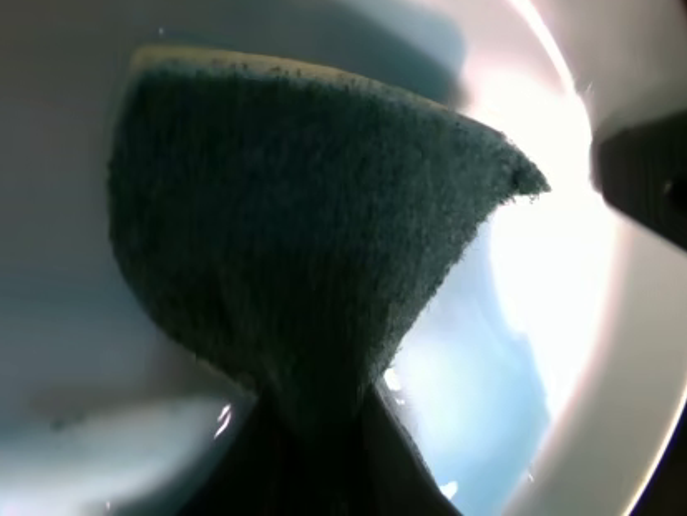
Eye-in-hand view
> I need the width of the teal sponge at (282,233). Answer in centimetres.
5.5
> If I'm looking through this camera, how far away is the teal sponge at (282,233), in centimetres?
7.8
